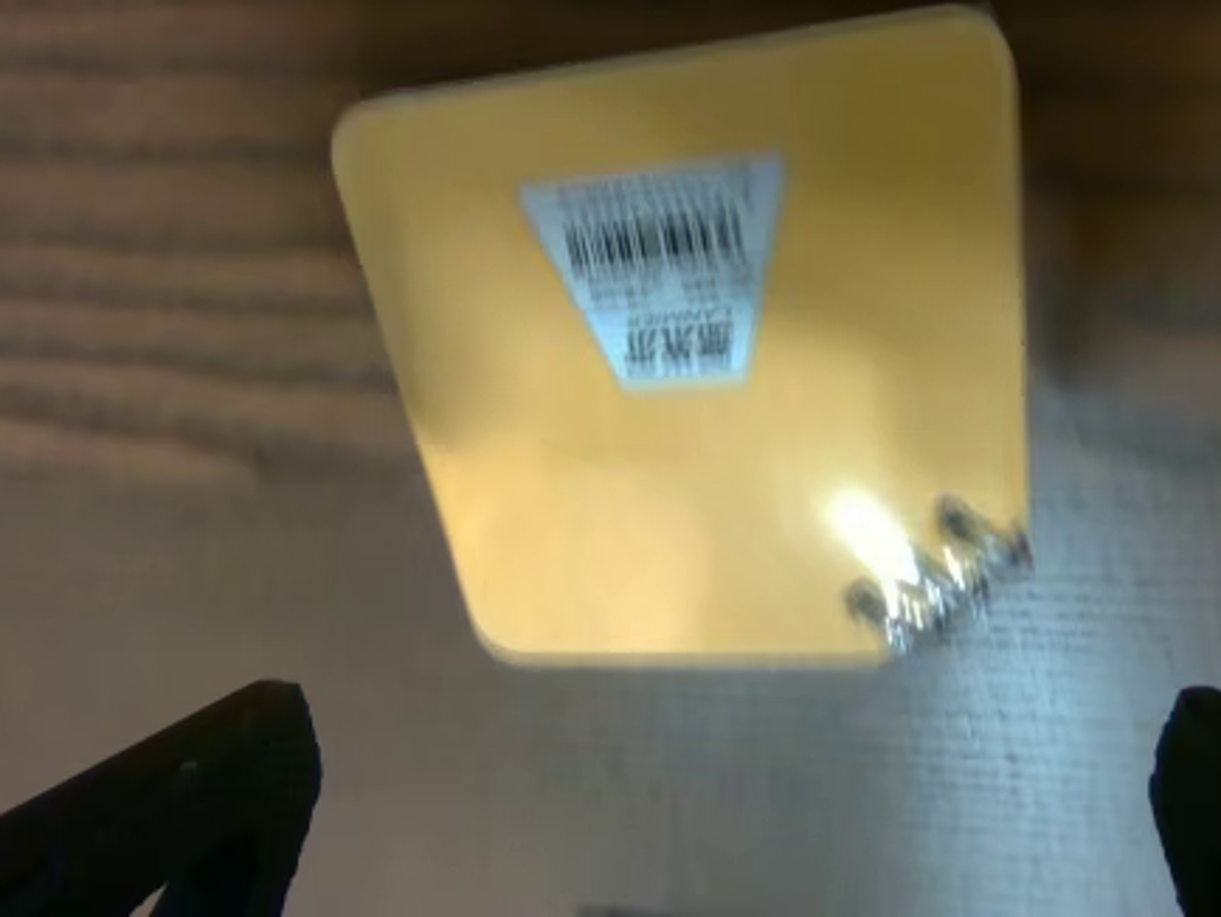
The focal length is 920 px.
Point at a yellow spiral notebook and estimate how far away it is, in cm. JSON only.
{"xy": [685, 237], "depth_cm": 10.6}
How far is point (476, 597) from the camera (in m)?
0.134
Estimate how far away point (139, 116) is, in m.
0.124
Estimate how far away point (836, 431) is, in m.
0.113
